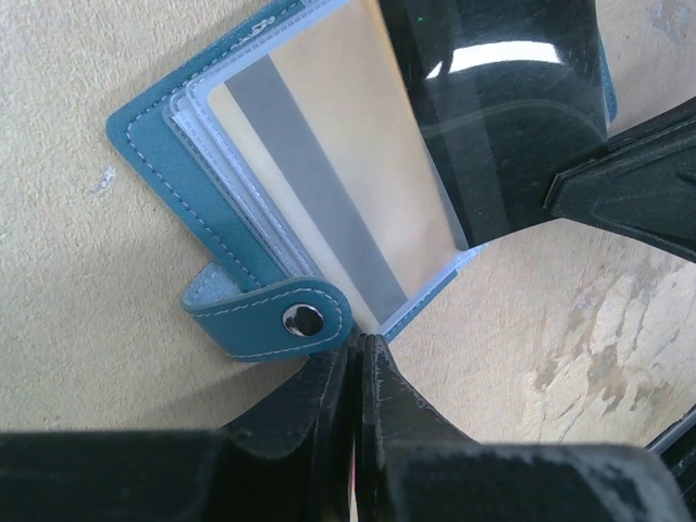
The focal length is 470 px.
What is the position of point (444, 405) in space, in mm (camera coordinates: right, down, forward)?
(39, 58, 186)

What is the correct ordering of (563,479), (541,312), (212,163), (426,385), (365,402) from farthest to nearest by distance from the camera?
(541,312)
(426,385)
(212,163)
(365,402)
(563,479)

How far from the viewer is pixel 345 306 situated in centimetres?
11.4

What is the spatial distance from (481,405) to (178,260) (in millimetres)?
138

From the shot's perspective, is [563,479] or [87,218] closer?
[563,479]

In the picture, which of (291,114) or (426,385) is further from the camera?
(426,385)

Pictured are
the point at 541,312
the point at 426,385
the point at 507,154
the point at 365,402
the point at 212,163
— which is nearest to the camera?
the point at 365,402

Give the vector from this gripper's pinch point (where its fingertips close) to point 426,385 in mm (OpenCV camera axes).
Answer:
(27, 23, 31)

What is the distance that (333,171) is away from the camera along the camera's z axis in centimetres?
12.8

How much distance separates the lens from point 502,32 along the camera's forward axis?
12.8 centimetres

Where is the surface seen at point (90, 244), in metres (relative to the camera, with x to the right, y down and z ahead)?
(-0.061, -0.004, 0.116)

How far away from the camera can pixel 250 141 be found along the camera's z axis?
0.115 m

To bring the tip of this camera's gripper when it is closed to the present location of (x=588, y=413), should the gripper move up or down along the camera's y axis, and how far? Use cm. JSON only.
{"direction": "down", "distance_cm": 5.6}

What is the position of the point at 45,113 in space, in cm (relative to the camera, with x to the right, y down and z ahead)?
(-6.6, -3.2, 10.6)

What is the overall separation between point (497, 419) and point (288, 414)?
0.151m

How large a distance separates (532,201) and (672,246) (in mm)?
45

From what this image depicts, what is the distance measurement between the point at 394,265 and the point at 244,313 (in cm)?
5.1

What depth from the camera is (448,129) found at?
0.140 m

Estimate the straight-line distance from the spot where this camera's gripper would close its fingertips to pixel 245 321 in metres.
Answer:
0.042

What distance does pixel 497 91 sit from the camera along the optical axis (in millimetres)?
135

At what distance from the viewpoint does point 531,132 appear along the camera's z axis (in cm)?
14.1

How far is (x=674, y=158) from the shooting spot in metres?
0.128

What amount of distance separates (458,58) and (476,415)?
14.3 centimetres

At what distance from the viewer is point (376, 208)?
0.138 m

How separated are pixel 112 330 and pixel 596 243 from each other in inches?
7.72

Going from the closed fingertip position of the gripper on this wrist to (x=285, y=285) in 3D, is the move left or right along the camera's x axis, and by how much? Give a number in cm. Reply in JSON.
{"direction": "left", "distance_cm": 1.8}

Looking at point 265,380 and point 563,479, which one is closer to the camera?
point 563,479
